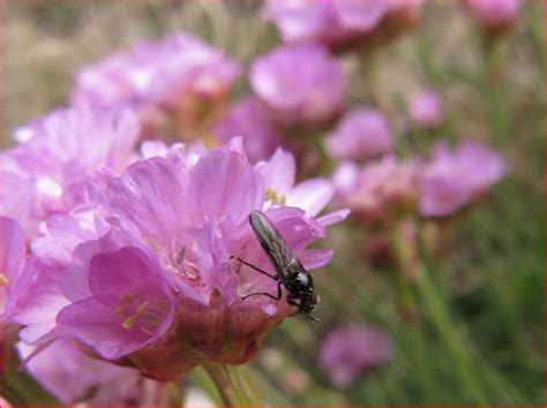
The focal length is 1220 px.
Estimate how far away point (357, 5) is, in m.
0.139
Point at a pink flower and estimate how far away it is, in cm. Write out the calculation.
Pixel: (175, 259)
Endpoints: (23, 331), (330, 188)
Span in the image = sqrt((330 - 23)**2 + (331 - 188)**2) = 339 px
Actual span ~ 2.1 cm
Distance = focal length * actual span / span in the image = 1220 * 2.1 / 339 = 7.6 cm
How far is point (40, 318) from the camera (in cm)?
7.7
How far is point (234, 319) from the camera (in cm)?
7.8
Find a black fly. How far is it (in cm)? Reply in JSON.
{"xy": [283, 267], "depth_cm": 7.7}
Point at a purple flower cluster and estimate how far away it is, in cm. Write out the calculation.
Pixel: (162, 84)
Endpoints: (75, 87), (237, 77)
Span in the image = sqrt((237 - 75)**2 + (87 - 77)**2) = 162 px
Actual span ~ 1.9 cm
Distance = focal length * actual span / span in the image = 1220 * 1.9 / 162 = 14.3 cm
